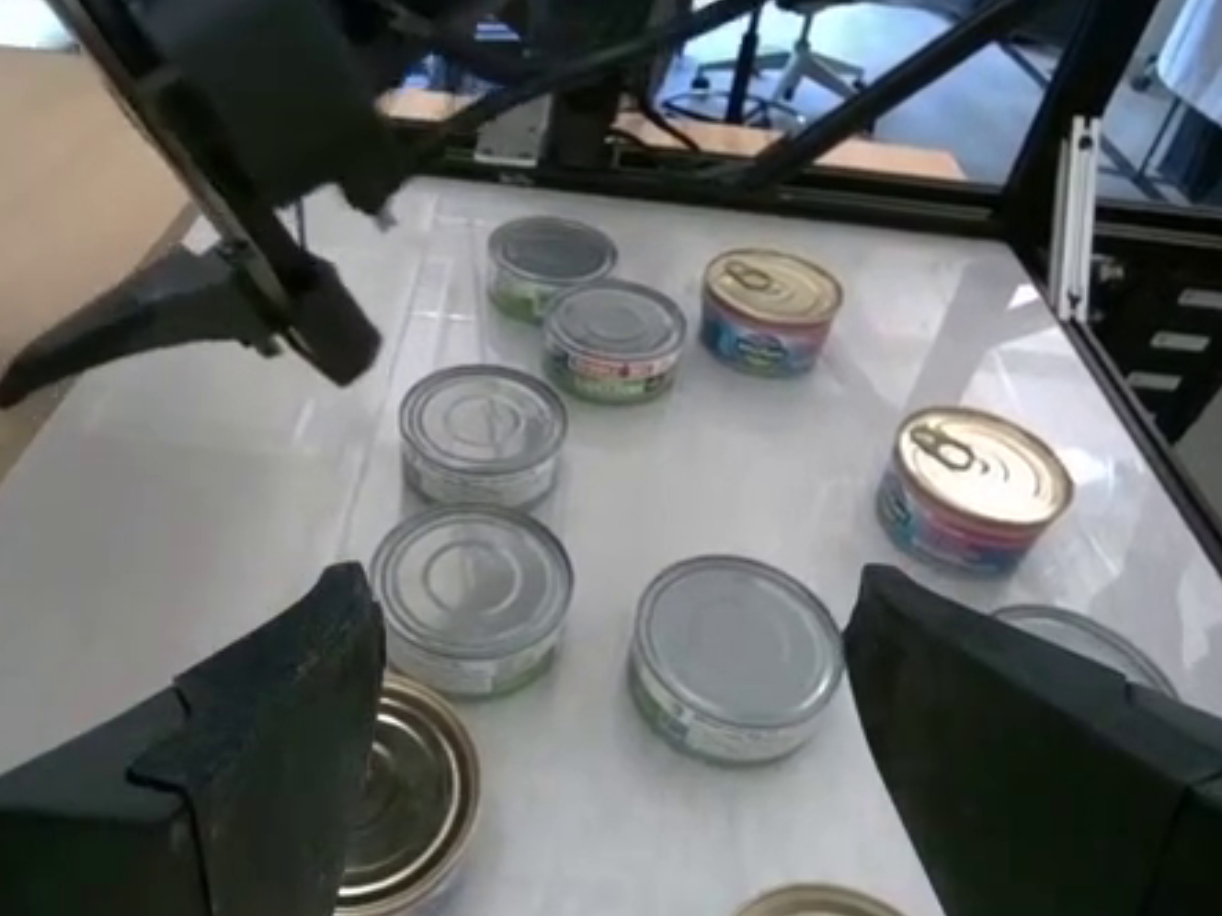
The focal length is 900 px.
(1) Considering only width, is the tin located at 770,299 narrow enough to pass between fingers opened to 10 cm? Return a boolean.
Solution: True
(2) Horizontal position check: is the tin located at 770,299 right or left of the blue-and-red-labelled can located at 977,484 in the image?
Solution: Left
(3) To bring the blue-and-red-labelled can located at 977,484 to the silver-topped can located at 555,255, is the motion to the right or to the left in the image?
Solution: Left
